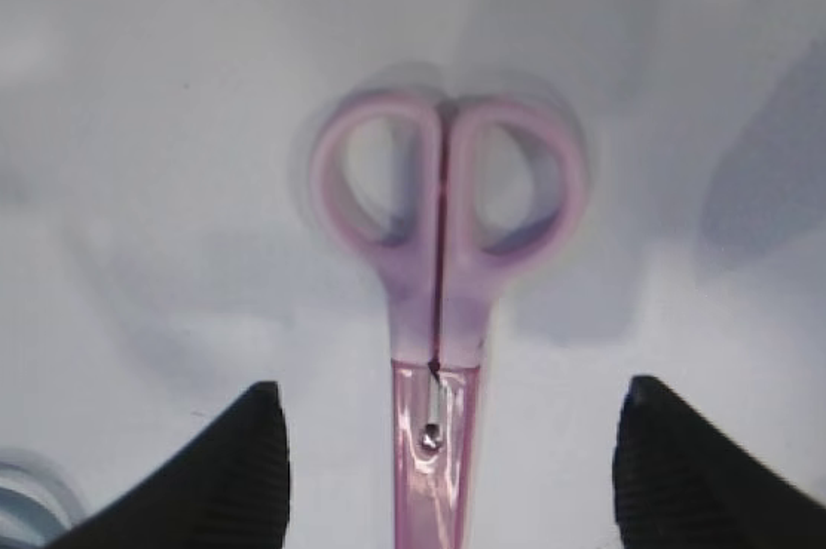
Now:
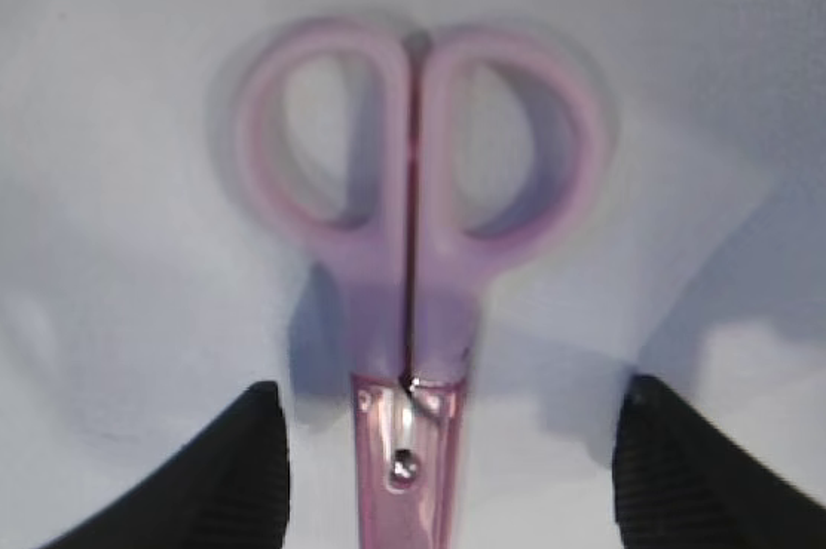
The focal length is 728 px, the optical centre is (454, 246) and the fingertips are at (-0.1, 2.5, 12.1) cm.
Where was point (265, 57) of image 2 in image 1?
[334, 119]
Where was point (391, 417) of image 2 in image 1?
[422, 397]
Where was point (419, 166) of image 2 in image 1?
[447, 200]
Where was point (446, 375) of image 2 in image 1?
[465, 362]
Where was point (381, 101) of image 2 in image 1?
[419, 152]
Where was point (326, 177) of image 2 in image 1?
[377, 208]
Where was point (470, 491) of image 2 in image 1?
[484, 463]
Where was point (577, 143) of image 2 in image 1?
[564, 184]
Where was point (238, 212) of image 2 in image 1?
[309, 235]
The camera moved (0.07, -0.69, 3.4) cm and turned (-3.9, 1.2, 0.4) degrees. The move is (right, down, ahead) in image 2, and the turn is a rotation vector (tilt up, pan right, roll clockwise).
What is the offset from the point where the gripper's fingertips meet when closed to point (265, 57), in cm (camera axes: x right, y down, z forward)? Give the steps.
In image 1: (334, 119)
Lens distortion: small
Corrected for the turn = (334, 119) rotated by (3.9, -1.2, -0.4) degrees = (315, 68)
Shift in x = 315 − 265 = 50 px
Pixels from centre = 315 − 454 = -139 px
Depth = (focal length × move right − pixels from centre × move ahead) ÷ shift = (728 × 0.07 − (-139) × 3.4) ÷ 50 = (50.96 − (-472.6)) ÷ 50 = 523.56 ÷ 50 = 10.5 cm
Right of the camera = (x − centre x) × depth ÷ focal length = (265 − 454) × 10.5 ÷ 728 = -2.7 cm
Down from the camera = (y − centre y) × depth ÷ focal length = (57 − 246) × 10.5 ÷ 728 = -2.7 cm
From the fingertips = (right, down, depth) − fingertips = (-2.7, -2.7, 10.5) − (-0.1, 2.5, 12.1) = (-2.6, -5.2, -1.6) cm
Between the fingers? no
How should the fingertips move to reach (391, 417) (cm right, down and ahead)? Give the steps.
In image 1: (422, 397)
Lens distortion: small
Corrected for the turn = (422, 397) rotated by (3.9, -1.2, -0.4) degrees = (408, 346)
Shift in y = 346 − 417 = -71 px
Pixels from centre = 346 − 246 = 100 px
Depth = (focal length × move down − pixels from centre × move ahead) ÷ shift = (728 × (-0.69) − 100 × 3.4) ÷ (-71) = (-502.32 − 340) ÷ (-71) = -842.32 ÷ (-71) = 11.9 cm
Right of the camera = (x − centre x) × depth ÷ focal length = (391 − 454) × 11.9 ÷ 728 = -1.0 cm
Down from the camera = (y − centre y) × depth ÷ focal length = (417 − 246) × 11.9 ÷ 728 = 2.8 cm
From the fingertips = (right, down, depth) − fingertips = (-1.0, 2.8, 11.9) − (-0.1, 2.5, 12.1) = (-0.9, 0.3, -0.2) cm
Between the fingers? yes
